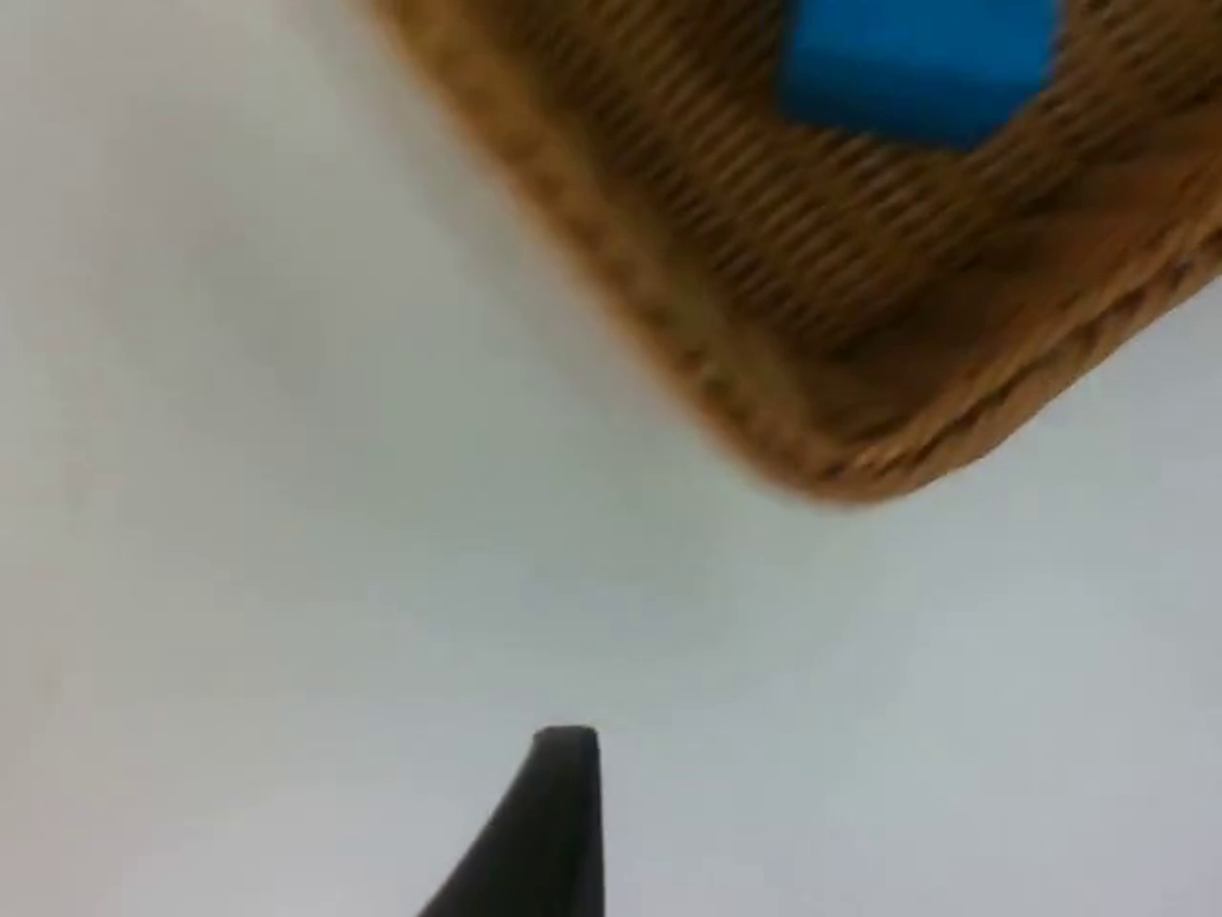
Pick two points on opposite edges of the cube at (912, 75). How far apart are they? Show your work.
Actual size ~ 5.6 cm
Endpoints: (778, 75), (1051, 75)
Size in pixels = 1051 - 778 = 273 px
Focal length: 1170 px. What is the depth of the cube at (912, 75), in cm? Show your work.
Distance from the camera = focal length * actual size / size in pixels = 1170 * 5.6 / 273 = 24.0 cm
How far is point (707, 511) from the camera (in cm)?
30.6
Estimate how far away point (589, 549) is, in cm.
30.6
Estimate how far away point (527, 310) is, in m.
0.304
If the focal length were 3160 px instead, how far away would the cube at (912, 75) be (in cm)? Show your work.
Distance from the camera = focal length * actual size / size in pixels = 3160 * 5.6 / 273 = 64.8 cm
